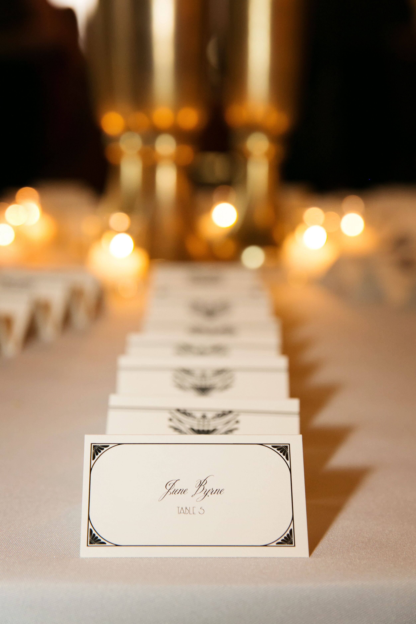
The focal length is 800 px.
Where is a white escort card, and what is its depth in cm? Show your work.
Pixel: (192, 496)
Opposite edges: (82, 496), (303, 496)
Apparent size = 303 - 82 = 221 px
Physical size ≈ 8.9 cm
Depth = focal length × physical size / apparent size = 800 × 8.9 / 221 = 32.2 cm
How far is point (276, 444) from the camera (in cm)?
32.8
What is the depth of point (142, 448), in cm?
32.6
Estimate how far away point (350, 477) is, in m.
0.379
